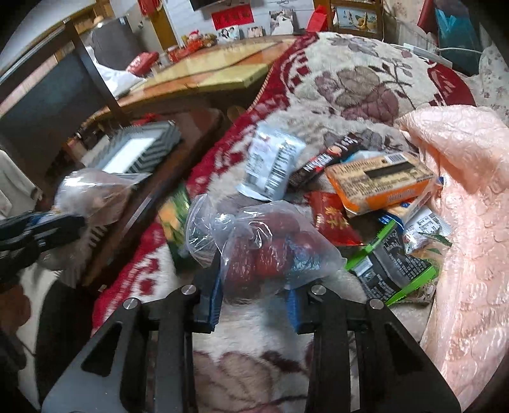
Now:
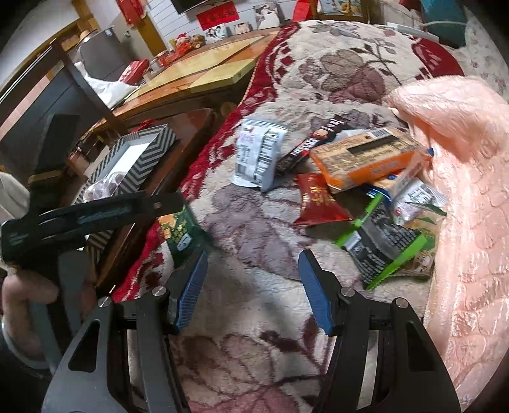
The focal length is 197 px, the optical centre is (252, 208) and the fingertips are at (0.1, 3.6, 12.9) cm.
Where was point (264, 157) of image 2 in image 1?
[278, 170]
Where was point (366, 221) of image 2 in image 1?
[377, 248]
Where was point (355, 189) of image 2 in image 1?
[369, 214]
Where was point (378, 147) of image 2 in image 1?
[395, 173]
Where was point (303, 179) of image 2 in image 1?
[316, 198]
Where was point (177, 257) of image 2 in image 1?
[178, 264]
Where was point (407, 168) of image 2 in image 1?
[419, 196]
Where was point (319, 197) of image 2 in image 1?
[334, 220]
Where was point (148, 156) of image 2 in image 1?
[150, 152]
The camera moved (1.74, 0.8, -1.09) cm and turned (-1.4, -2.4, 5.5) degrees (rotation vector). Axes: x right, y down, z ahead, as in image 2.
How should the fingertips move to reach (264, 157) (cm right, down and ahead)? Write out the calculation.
Match in image 1: (278, 170)
Lens distortion: small
Corrected for the turn = (278, 170) rotated by (1.4, 2.4, -5.5) degrees = (283, 162)
Shift in x = 283 - 264 = 19 px
Pixels from centre = 283 - 252 = 31 px
Depth = (focal length * move right - pixels from centre * move ahead) / shift = (197 * 1.74 - 31 * (-1.09)) / 19 = (342.78 - (-33.79)) / 19 = 376.57 / 19 = 19.8 cm
Right of the camera = (x - centre x) * depth / focal length = (264 - 252) * 19.8 / 197 = 1.2 cm
Down from the camera = (y - centre y) * depth / focal length = (157 - 208) * 19.8 / 197 = -5.1 cm
Offset = (right, down, depth) - fingertips = (1.2, -5.1, 19.8) - (0.1, 3.6, 12.9) = (1.1, -8.7, 6.9) cm
Is that point where the fingertips would close? no
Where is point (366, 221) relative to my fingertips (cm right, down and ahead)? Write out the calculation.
Match in image 1: (377, 248)
Lens distortion: too large to triangulate
Depth by eye ≈ 13.6 cm
Right of the camera ≈ 9.0 cm
Down from the camera ≈ 1.1 cm
Offset = (right, down, depth) - fingertips = (9.0, 1.1, 13.6) - (0.1, 3.6, 12.9) = (8.9, -2.5, 0.7) cm
Is that point where the fingertips would close? no
